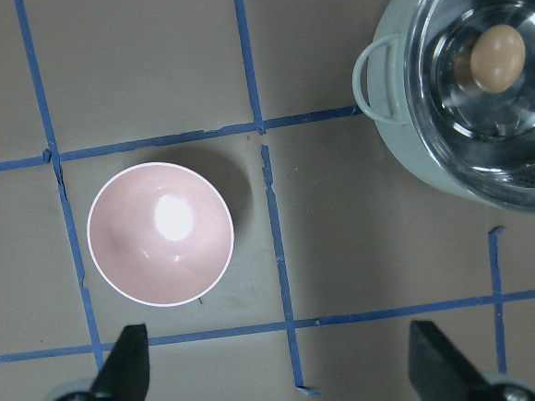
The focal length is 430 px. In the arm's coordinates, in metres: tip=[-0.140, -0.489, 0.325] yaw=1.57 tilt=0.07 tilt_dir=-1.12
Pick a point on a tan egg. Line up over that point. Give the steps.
Tan egg: at (496, 62)
Going straight down, the gripper lands at: (272, 192)
Error right in the picture ≈ 0.198 m
Error up in the picture ≈ 0.130 m
Picture right, in the arm's axes = (cos(yaw), sin(yaw)) = (cos(1.57), sin(1.57)) = (0.001, 1.000)
Picture up, in the arm's axes = (-sin(yaw), cos(yaw)) = (-1.000, 0.001)
Move = error right · picture right + error up · picture up = 0.198 · (0.001, 1.000) + 0.130 · (-1.000, 0.001) = (-0.130, 0.198) m
Target = tip + move = (-0.140, -0.489) + (-0.130, 0.198) = (-0.270, -0.291) m
Distance to move = √((-0.130)² + 0.198²) = 0.237 m
Already lined up (within 0.02 m)? 0.237 ≥ 0.02, so no
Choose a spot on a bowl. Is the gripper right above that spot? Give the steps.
Bowl: at (160, 228)
Going straight down, the gripper lands at: (272, 192)
Error right in the picture ≈ -0.128 m
Error up in the picture ≈ -0.042 m
Picture right, in the arm's axes = (cos(yaw), sin(yaw)) = (cos(1.57), sin(1.57)) = (0.001, 1.000)
Picture up, in the arm's axes = (-sin(yaw), cos(yaw)) = (-1.000, 0.001)
Move = error right · picture right + error up · picture up = -0.128 · (0.001, 1.000) + (-0.042) · (-1.000, 0.001) = (0.042, -0.128) m
Target = tip + move = (-0.140, -0.489) + (0.042, -0.128) = (-0.098, -0.617) m
Distance to move = √(0.042² + (-0.128)²) = 0.135 m
Lined up (within 0.02 m)? 0.135 ≥ 0.02, so no
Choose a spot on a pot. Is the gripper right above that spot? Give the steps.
Pot: at (462, 134)
Going straight down, the gripper lands at: (272, 192)
Error right in the picture ≈ 0.183 m
Error up in the picture ≈ 0.066 m
Picture right, in the arm's axes = (cos(yaw), sin(yaw)) = (cos(1.57), sin(1.57)) = (0.001, 1.000)
Picture up, in the arm's axes = (-sin(yaw), cos(yaw)) = (-1.000, 0.001)
Move = error right · picture right + error up · picture up = 0.183 · (0.001, 1.000) + 0.066 · (-1.000, 0.001) = (-0.066, 0.183) m
Target = tip + move = (-0.140, -0.489) + (-0.066, 0.183) = (-0.206, -0.306) m
Distance to move = √((-0.066)² + 0.183²) = 0.195 m
Lined up (within 0.02 m)? 0.195 ≥ 0.02, so no
